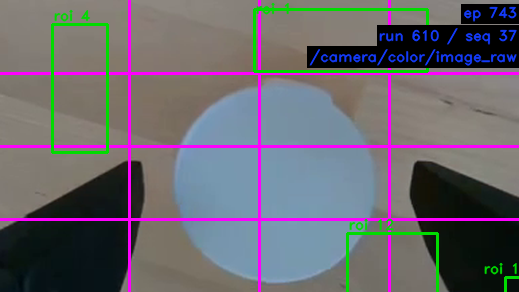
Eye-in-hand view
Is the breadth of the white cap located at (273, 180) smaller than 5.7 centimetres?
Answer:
Yes
